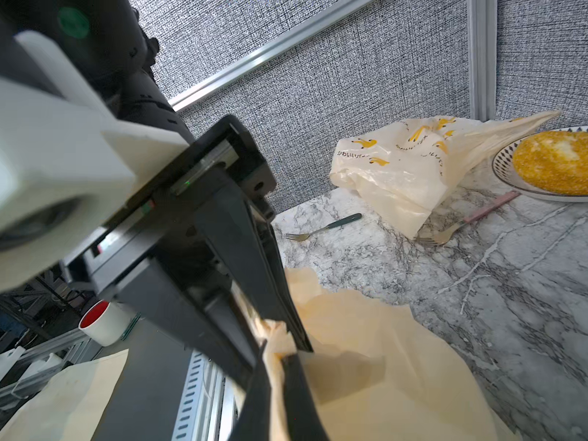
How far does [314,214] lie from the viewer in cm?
71.5

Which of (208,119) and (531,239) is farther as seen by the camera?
(208,119)

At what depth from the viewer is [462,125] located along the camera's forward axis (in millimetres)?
585

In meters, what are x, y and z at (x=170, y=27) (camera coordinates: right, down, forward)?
(-0.303, -0.438, 0.570)

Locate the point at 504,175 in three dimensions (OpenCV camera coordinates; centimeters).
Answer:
(40.8, -8.3, 50.6)

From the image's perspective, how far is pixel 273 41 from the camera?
0.60m

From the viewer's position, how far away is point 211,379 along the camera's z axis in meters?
0.44

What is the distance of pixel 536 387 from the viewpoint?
0.29 meters

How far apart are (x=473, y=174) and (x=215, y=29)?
2.242 feet

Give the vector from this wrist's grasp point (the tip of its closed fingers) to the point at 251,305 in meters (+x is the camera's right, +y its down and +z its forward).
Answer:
(-0.012, -0.015, 0.007)

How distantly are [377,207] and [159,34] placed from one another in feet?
2.12

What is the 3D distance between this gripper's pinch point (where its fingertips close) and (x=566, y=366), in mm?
373

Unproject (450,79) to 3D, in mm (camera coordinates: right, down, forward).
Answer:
(441, -372, 721)

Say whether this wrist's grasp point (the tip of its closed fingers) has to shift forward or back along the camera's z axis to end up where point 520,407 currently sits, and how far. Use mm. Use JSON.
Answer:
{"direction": "forward", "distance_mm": 185}

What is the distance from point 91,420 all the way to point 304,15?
944mm

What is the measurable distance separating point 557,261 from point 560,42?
45.5 centimetres

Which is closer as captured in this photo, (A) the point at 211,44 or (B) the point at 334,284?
(B) the point at 334,284

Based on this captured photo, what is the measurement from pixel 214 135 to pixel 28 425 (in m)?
0.81

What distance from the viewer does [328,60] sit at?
0.66 m

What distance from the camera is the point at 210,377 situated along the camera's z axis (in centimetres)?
44.2

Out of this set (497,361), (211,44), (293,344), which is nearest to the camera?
(293,344)

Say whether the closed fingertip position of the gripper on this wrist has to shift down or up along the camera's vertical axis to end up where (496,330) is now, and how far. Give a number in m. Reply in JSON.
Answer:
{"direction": "down", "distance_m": 0.084}

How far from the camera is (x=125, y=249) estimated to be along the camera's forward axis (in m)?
0.09

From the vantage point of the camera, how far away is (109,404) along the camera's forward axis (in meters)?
0.48

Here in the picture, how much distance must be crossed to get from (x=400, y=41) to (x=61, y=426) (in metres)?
1.13

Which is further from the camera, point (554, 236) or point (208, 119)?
point (208, 119)

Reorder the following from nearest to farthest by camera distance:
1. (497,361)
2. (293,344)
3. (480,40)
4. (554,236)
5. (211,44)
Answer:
(293,344)
(497,361)
(554,236)
(211,44)
(480,40)
